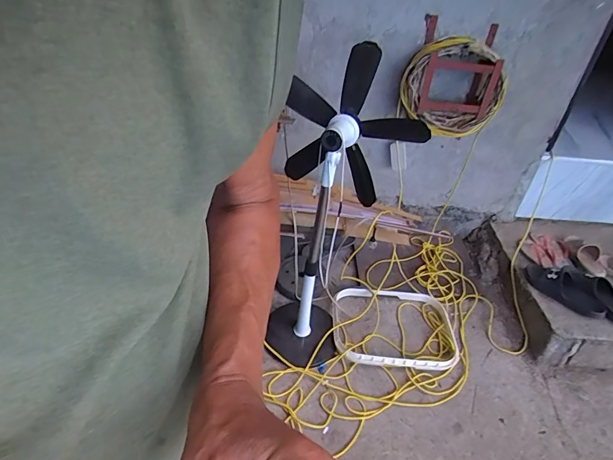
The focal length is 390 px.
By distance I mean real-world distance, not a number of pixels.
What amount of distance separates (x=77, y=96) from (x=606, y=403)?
5.926 ft

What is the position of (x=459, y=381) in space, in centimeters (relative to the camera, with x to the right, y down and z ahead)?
(52.3, 52.0, 136.2)

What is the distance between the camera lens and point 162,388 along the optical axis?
261mm

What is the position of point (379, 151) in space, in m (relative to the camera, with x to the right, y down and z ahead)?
(0.287, -0.310, 1.570)

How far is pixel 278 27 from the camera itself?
8.66 inches

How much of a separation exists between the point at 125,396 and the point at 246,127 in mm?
181

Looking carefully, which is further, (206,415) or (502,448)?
(502,448)

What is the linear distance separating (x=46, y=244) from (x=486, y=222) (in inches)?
73.27

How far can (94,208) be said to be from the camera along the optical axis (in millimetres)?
191

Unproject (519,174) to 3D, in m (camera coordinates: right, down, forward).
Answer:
(0.876, -0.230, 1.642)

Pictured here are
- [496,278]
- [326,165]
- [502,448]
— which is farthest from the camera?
[496,278]

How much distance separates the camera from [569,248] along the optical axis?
1638 mm

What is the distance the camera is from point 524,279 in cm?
155.1

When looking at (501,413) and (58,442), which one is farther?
(501,413)

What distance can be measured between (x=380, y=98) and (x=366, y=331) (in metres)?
0.866

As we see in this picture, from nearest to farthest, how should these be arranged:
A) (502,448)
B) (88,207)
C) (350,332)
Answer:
(88,207)
(502,448)
(350,332)

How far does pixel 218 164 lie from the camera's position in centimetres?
24.2

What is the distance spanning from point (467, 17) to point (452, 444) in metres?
1.311

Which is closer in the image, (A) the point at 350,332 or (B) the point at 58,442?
(B) the point at 58,442

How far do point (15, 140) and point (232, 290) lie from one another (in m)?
0.189

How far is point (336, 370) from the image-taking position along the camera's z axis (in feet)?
4.501

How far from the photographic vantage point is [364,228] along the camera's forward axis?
135.3 centimetres

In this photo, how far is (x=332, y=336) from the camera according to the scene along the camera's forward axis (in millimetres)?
1422
